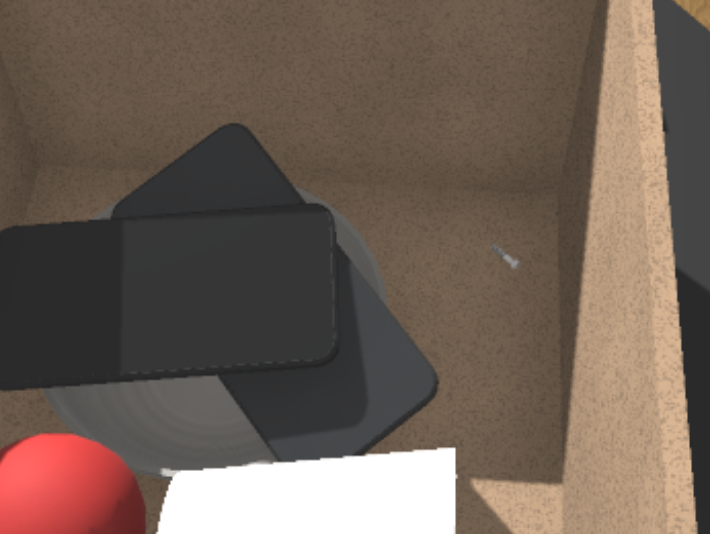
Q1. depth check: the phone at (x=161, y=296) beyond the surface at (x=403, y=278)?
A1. no

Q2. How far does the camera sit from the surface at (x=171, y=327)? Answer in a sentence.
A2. I'd say 53.5 cm.

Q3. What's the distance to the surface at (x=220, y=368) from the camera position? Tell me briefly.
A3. Estimated at 52.7 cm.

